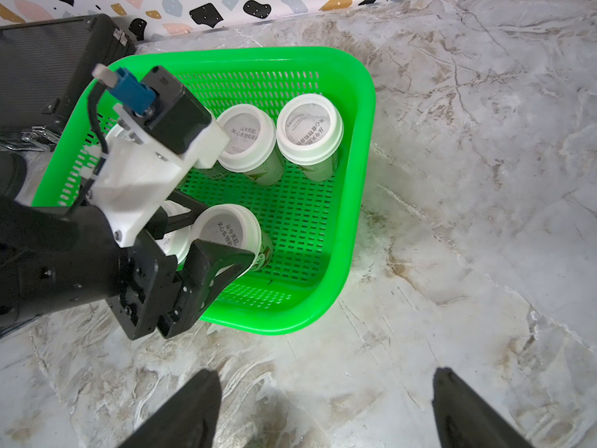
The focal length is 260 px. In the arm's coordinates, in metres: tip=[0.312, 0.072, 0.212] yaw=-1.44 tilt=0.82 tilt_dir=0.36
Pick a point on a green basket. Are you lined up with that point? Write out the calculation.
Green basket: at (312, 267)
Where the gripper would land if it went straight down: (370, 347)
Error right in the picture ≈ -0.064 m
Error up in the picture ≈ 0.081 m
Picture right, in the arm's axes = (cos(yaw), sin(yaw)) = (cos(-1.44), sin(-1.44)) = (0.130, -0.991)
Picture up, in the arm's axes = (-sin(yaw), cos(yaw)) = (0.991, 0.130)
Move = error right * picture right + error up * picture up = -0.064 * (0.130, -0.991) + 0.081 * (0.991, 0.130) = (0.072, 0.074) m
Target = tip + move = (0.312, 0.072) + (0.072, 0.074) = (0.384, 0.146) m
Length of the move = sqrt(0.072^2 + 0.074^2) = 0.103 m
Lined up (within 0.02 m)? 0.103 >= 0.02, so no
